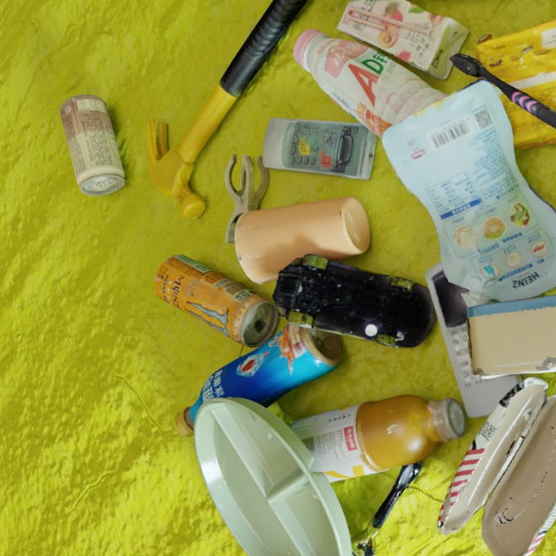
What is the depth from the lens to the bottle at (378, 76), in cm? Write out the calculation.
Edge pixels: (299, 36), (412, 114)
Physical span parallel to the image plane ≈ 13.4 cm
Span in the image = √((412 - 299)² + (114 - 36)²) = 137 px
Focal length ≈ 760 px
Distance = focal length · physical span / span in the image = 760 · 13.4 / 137 = 74.3 cm
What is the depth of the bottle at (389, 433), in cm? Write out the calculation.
Edge pixels: (310, 453), (465, 414)
Physical span parallel to the image plane ≈ 15.3 cm
Span in the image = √((465 - 310)² + (453 - 414)²) = 160 px
Distance = focal length · physical span / span in the image = 760 · 15.3 / 160 = 72.7 cm
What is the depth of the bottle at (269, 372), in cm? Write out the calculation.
Edge pixels: (176, 427), (339, 335)
Physical span parallel to the image plane ≈ 20.0 cm
Span in the image = √((339 - 176)² + (427 - 335)²) = 187 px
Distance = focal length · physical span / span in the image = 760 · 20.0 / 187 = 81.3 cm
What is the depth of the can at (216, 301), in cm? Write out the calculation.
Edge pixels: (158, 269), (274, 332)
Physical span parallel to the image plane ≈ 14.7 cm
Span in the image = √((274 - 158)² + (332 - 269)²) = 132 px
Distance = focal length · physical span / span in the image = 760 · 14.7 / 132 = 84.6 cm
